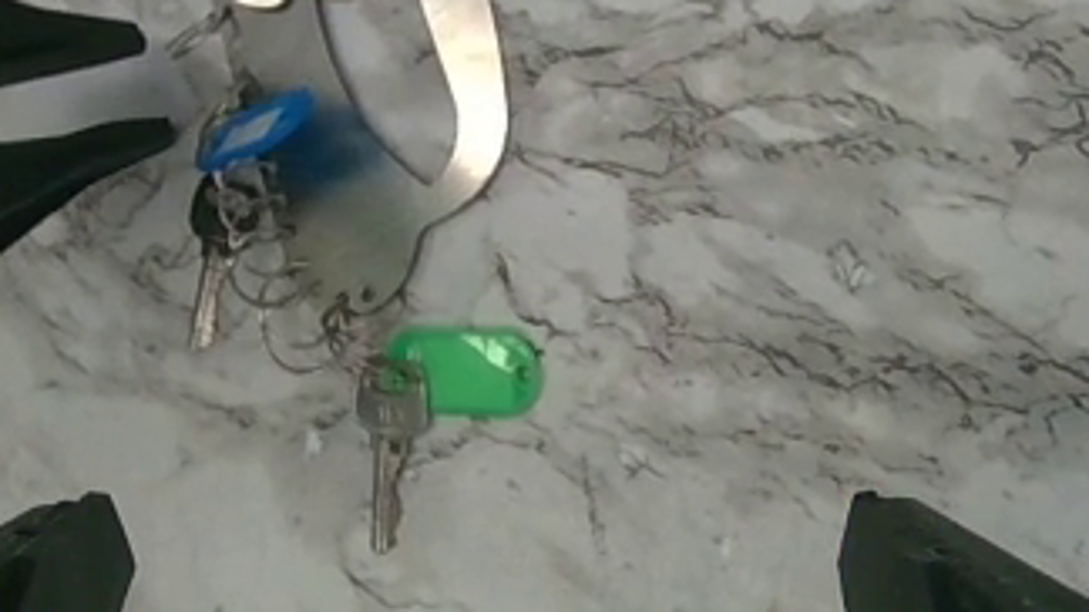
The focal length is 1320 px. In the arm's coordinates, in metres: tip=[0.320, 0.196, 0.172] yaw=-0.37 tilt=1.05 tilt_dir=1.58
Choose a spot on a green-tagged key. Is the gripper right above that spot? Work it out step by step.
Green-tagged key: pixel (384, 459)
Where the gripper would land: (904, 483)
Error right in the image ~ -0.141 m
Error up in the image ~ 0.006 m
Image right, in the arm's axes = (cos(yaw), sin(yaw)) = (cos(-0.37), sin(-0.37)) = (0.932, -0.362)
Image up, in the arm's axes = (-sin(yaw), cos(yaw)) = (0.362, 0.932)
Move = error right * image right + error up * image up = -0.141 * (0.932, -0.362) + 0.006 * (0.362, 0.932) = (-0.129, 0.057) m
Goal = tip + move = (0.320, 0.196) + (-0.129, 0.057) = (0.191, 0.253) m
Distance to move = sqrt((-0.129)**2 + 0.057**2) = 0.141 m
Lined up (within 0.02 m)? 0.141 >= 0.02, so no
